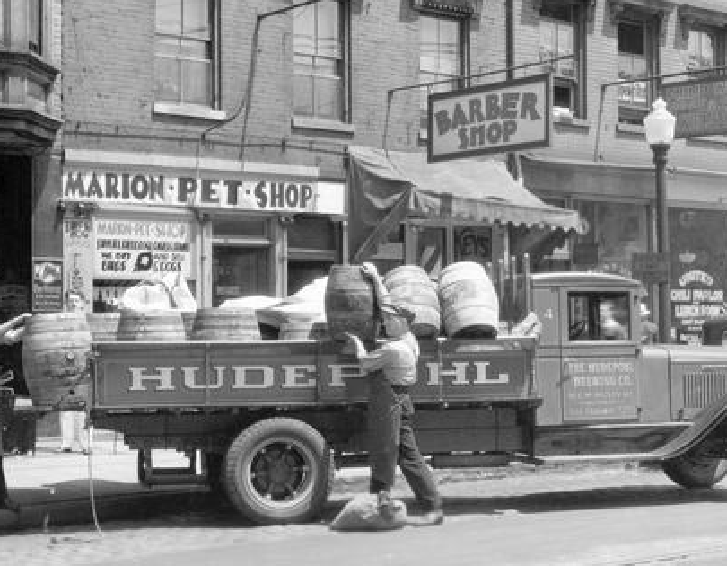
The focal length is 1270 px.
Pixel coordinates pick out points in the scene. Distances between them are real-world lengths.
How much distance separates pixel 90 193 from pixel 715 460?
330 inches

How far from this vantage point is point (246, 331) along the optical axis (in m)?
10.3

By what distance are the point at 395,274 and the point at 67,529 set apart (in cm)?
338

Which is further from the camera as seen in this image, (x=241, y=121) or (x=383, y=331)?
(x=241, y=121)

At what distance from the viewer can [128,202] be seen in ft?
54.0

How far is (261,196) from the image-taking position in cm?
1769

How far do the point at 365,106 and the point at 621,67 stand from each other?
19.4 feet

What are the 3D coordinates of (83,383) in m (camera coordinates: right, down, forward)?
(-2.18, 0.78, 9.83)

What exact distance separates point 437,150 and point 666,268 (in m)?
3.90

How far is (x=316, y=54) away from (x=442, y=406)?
919 cm

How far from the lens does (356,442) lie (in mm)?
10638

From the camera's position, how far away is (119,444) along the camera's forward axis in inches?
623

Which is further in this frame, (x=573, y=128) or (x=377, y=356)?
(x=573, y=128)

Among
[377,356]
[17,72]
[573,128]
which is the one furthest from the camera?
[573,128]

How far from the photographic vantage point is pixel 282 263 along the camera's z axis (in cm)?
1799

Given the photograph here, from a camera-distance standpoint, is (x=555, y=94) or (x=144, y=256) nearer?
(x=144, y=256)

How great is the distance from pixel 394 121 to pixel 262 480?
9984 millimetres

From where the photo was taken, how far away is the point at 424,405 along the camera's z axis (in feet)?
34.6

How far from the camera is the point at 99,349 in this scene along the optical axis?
31.9ft

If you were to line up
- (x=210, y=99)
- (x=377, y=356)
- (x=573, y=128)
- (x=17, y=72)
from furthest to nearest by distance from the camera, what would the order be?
(x=573, y=128) > (x=210, y=99) > (x=17, y=72) > (x=377, y=356)

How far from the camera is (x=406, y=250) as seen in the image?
63.9 feet

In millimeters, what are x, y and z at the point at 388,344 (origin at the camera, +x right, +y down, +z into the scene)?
(194, 472, 9821)

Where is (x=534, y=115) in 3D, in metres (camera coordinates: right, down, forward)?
(2.19, -2.14, 16.31)
